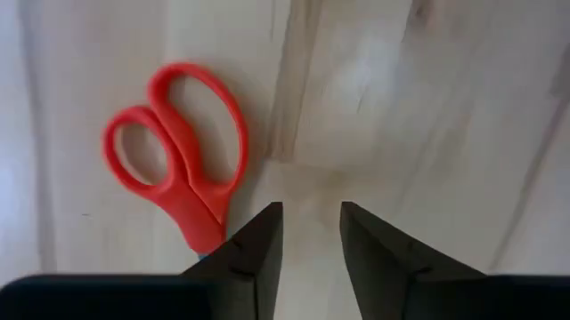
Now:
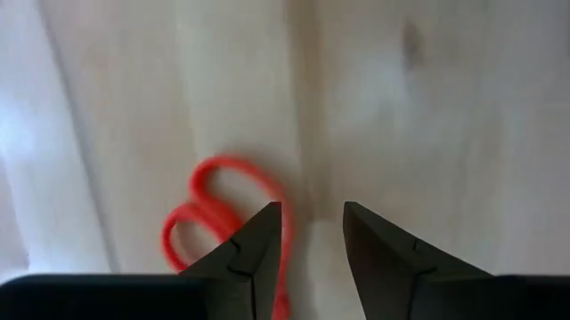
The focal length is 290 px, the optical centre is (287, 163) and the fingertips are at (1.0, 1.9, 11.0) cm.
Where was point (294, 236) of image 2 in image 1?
[246, 167]
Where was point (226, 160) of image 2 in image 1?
[195, 70]
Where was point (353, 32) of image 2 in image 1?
out of view
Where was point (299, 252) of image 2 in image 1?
[248, 185]
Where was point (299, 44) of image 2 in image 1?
out of view
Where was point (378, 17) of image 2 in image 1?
out of view
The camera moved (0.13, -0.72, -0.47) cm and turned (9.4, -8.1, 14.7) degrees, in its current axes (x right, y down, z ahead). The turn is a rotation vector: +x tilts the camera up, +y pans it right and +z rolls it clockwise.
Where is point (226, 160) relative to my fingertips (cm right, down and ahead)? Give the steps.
Same point in image 1: (195, 70)
Lens distortion: small
Corrected for the turn = (195, 70) rotated by (-9.4, 8.1, -14.7) degrees = (227, 142)
Shift in y = 142 − 160 = -18 px
Pixels from centre = 142 − 163 = -21 px
Depth = (focal length × move down − pixels from centre × move ahead) ÷ shift = (290 × (-0.72) − (-21) × (-0.47)) ÷ (-18) = (-208.8 − 9.87) ÷ (-18) = -218.67 ÷ (-18) = 12.1 cm
Right of the camera = (x − centre x) × depth ÷ focal length = (226 − 287) × 12.1 ÷ 290 = -2.5 cm
Down from the camera = (y − centre y) × depth ÷ focal length = (160 − 163) × 12.1 ÷ 290 = -0.1 cm
From the fingertips = (right, down, depth) − fingertips = (-2.5, -0.1, 12.1) − (1.0, 1.9, 11.0) = (-3.5, -2.0, 1.1) cm
If I closed now, would that point be between the fingertips? no
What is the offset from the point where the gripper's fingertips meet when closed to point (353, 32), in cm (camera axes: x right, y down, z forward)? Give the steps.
Same point in image 1: out of view, so can't triangulate
Estimated depth ≈ 11.3 cm
Right of the camera = (x − centre x) × depth ÷ focal length = (353 − 287) × 11.3 ÷ 290 = 2.6 cm
Down from the camera = (y − centre y) × depth ÷ focal length = (32 − 163) × 11.3 ÷ 290 = -5.1 cm
From the fingertips = (right, down, depth) − fingertips = (2.6, -5.1, 11.3) − (1.0, 1.9, 11.0) = (1.6, -7.0, 0.3) cm
If I closed now, would that point be between the fingertips? no
